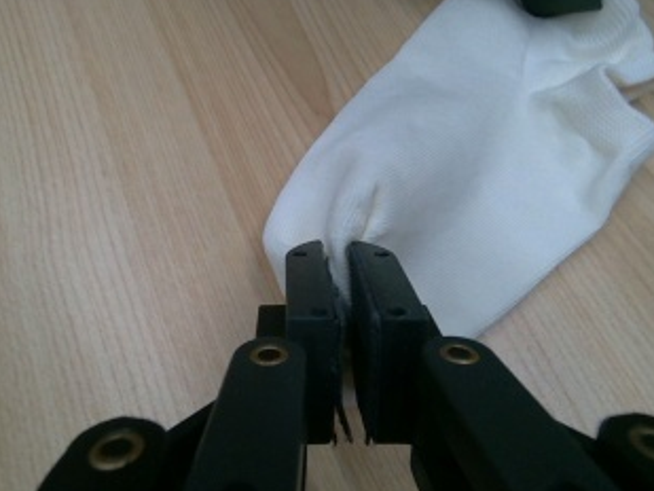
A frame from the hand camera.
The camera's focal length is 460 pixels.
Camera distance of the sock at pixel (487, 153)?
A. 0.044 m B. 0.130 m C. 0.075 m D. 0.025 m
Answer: B
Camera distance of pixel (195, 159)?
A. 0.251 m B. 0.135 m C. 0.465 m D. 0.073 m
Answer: B
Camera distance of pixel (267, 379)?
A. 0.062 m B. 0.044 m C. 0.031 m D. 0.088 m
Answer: A
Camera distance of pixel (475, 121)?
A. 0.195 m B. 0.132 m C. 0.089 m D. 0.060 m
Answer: B
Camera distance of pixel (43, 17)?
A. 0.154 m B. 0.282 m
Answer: A
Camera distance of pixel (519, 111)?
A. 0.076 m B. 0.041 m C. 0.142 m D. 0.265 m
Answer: C
